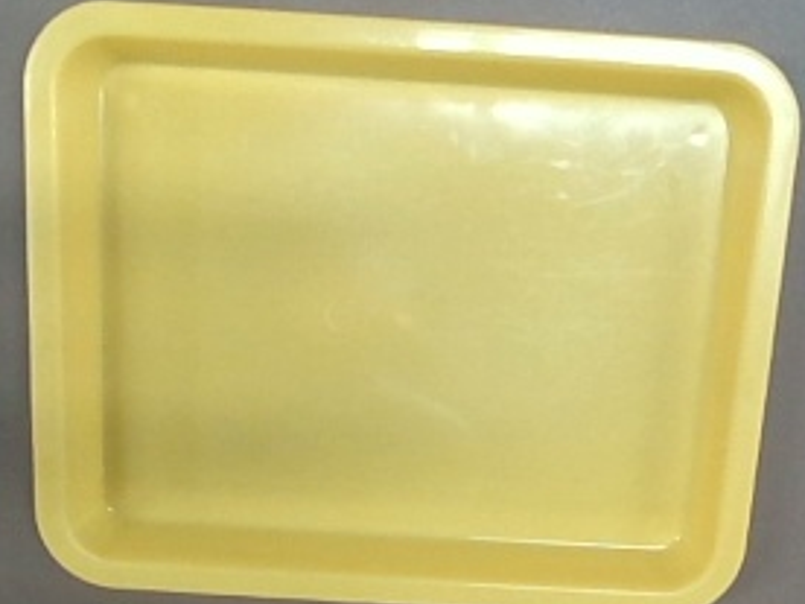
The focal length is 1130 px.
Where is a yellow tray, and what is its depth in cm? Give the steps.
Position in the image: (403, 302)
Opposite edges: (29, 290), (772, 332)
Size in pixels = √((772 − 29)² + (332 − 290)²) = 744 px
Actual size ≈ 33.1 cm
Distance from the camera = focal length × actual size ÷ size in pixels = 1130 × 33.1 ÷ 744 = 50.3 cm
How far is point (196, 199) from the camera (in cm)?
51.7
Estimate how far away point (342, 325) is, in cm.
53.1
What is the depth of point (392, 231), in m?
0.521
